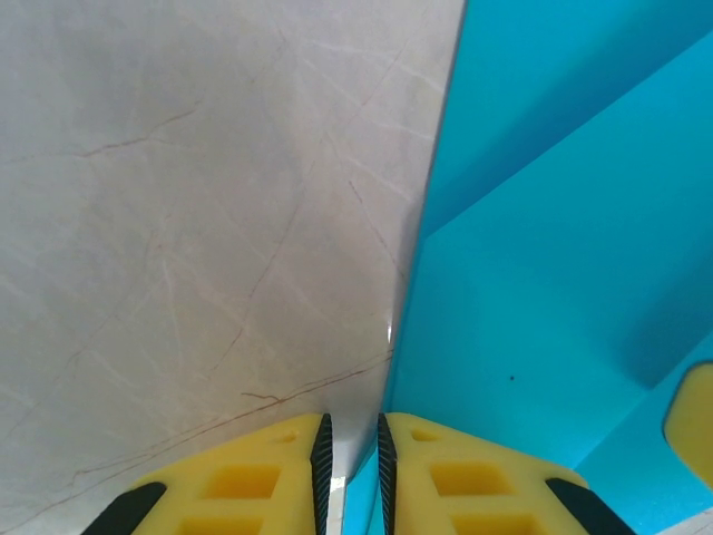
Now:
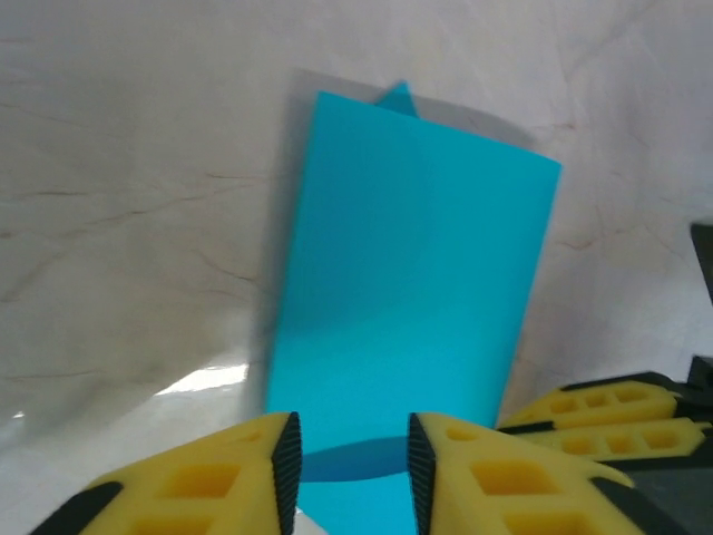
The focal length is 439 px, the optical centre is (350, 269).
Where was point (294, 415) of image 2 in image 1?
on the gripper
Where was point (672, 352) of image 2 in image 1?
out of view
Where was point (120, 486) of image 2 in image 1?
on the gripper
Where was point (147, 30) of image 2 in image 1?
out of view
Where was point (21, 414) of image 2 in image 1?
out of view
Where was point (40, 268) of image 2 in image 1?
out of view
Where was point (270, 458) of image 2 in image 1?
on the gripper
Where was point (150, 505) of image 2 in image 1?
on the gripper
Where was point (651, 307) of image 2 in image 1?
out of view
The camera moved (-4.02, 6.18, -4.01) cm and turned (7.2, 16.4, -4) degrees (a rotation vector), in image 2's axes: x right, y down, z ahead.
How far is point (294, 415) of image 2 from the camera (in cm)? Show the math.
Same point in image 1: it moves with the camera, so can't triangulate
Depth ~ 8.7 cm
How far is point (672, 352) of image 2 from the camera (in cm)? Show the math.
Same point in image 1: out of view, so can't triangulate
Depth ~ 27.4 cm
